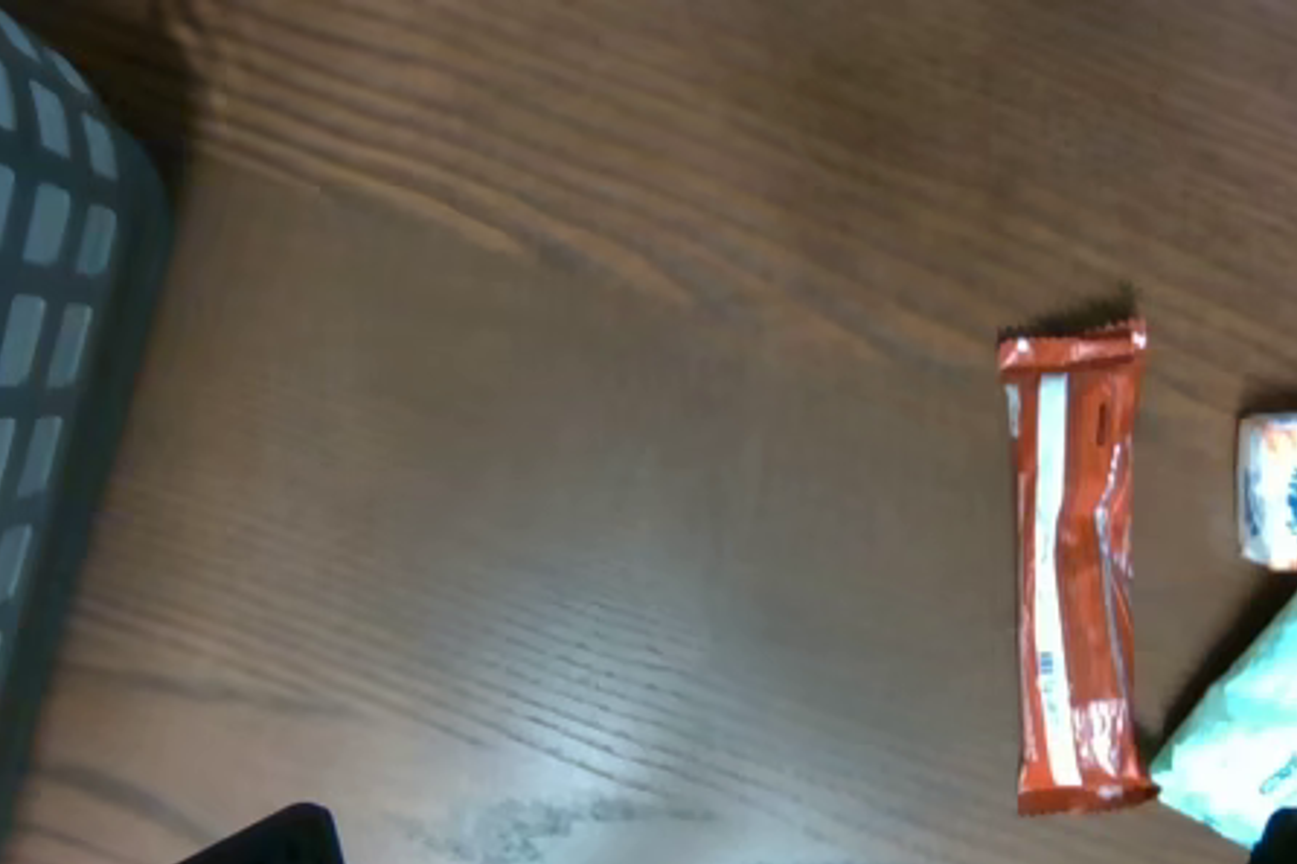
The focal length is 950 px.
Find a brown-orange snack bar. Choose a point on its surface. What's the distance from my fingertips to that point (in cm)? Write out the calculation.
Where the fingertips would meet: at (782, 860), depth ≈ 9.5 cm
Brown-orange snack bar: at (1071, 376), depth ≈ 34.3 cm
Forward = object depth - fingertip depth = 34.3 - 9.5 = 24.8 cm
Right of the fingertips ≈ 10.2 cm
Down from the fingertips ≈ -8.8 cm
Distance = √(forward² + right² + down²) = √(24.8² + 10.2² + (-8.8)²) = 28.2 cm
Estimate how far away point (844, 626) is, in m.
0.36
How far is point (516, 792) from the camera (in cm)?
36.2
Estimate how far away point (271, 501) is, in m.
0.35
